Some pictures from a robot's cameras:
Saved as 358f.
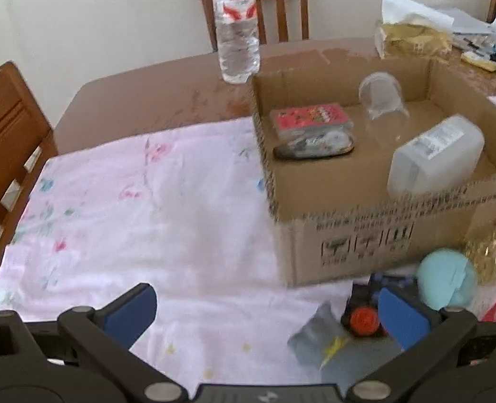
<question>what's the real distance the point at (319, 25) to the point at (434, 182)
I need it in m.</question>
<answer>1.227 m</answer>
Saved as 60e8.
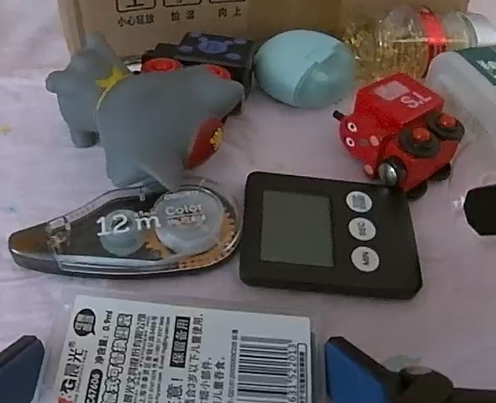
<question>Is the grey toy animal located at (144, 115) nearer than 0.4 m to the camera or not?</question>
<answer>yes</answer>
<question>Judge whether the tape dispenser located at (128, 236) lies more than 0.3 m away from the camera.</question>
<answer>no</answer>
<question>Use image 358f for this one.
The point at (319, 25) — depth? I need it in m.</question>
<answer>1.253 m</answer>
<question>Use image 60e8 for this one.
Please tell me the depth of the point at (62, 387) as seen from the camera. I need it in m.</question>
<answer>0.128 m</answer>
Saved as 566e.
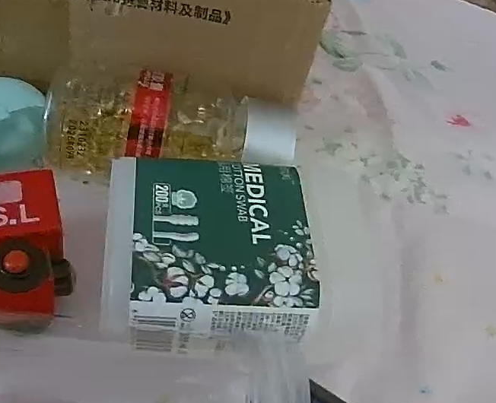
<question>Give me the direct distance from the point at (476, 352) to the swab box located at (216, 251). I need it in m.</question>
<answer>0.127 m</answer>
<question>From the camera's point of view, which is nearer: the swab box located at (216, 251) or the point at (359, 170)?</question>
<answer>the swab box located at (216, 251)</answer>
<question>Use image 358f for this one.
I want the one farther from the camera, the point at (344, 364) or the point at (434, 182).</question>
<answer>the point at (434, 182)</answer>
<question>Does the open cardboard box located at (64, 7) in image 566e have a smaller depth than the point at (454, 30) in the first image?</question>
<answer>yes</answer>
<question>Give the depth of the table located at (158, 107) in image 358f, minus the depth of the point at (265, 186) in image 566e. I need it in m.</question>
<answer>0.333 m</answer>
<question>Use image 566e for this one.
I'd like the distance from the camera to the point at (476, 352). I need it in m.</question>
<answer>0.216 m</answer>
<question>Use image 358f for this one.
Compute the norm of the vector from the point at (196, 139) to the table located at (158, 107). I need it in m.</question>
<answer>0.139 m</answer>
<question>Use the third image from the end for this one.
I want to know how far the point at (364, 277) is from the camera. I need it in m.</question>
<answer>0.263 m</answer>
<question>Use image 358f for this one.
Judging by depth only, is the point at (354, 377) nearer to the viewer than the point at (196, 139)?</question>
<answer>yes</answer>
